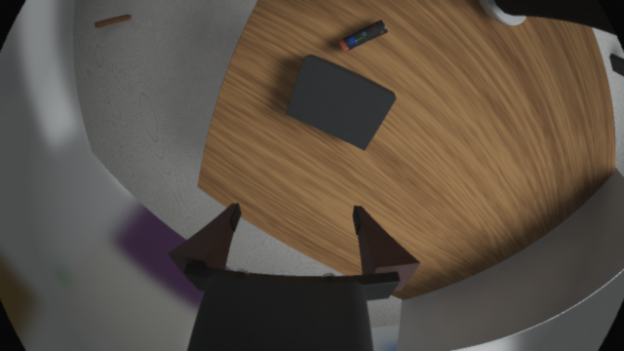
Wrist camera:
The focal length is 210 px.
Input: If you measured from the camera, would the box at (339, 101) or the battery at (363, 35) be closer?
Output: The battery.
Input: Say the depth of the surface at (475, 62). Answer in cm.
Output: 21.5cm.
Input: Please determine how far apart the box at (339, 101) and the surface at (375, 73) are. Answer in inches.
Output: 2.9in.
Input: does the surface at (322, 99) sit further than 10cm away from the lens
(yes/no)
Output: Yes.
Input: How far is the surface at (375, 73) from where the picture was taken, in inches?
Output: 11.1in.
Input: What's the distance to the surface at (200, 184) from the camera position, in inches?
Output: 23.2in.
